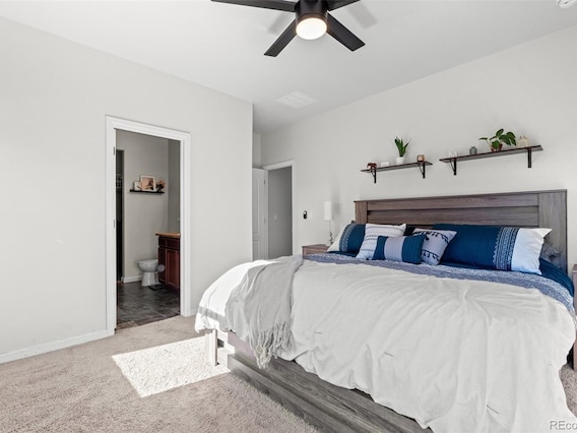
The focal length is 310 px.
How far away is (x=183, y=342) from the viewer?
277 centimetres

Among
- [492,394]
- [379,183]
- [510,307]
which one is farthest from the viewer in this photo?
[379,183]

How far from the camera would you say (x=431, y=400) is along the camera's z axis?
123cm

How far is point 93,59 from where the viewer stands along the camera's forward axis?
296 centimetres

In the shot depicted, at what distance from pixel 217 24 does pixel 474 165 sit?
284 centimetres

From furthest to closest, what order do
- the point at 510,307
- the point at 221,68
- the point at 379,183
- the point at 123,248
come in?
the point at 123,248 → the point at 379,183 → the point at 221,68 → the point at 510,307

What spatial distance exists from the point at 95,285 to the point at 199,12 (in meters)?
2.57

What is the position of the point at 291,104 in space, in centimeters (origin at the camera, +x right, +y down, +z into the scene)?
(4, -157, 434)

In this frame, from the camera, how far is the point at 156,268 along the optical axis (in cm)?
500

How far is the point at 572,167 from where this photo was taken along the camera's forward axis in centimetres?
270

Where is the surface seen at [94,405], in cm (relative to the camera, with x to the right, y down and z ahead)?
(-115, 112, 186)

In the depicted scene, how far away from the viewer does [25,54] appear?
8.51 ft

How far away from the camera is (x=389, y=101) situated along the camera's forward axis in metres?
3.95

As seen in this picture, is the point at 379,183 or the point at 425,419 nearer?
the point at 425,419

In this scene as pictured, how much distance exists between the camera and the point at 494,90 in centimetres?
312

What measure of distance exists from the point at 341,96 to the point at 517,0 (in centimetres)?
204

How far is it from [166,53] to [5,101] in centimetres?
137

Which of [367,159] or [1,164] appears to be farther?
[367,159]

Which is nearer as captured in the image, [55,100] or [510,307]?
[510,307]

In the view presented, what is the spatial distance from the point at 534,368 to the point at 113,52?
3.86 m

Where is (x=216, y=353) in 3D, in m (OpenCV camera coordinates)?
(-0.53, 1.01, 2.31)

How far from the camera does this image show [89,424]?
1687 mm

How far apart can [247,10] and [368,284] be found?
2241 mm
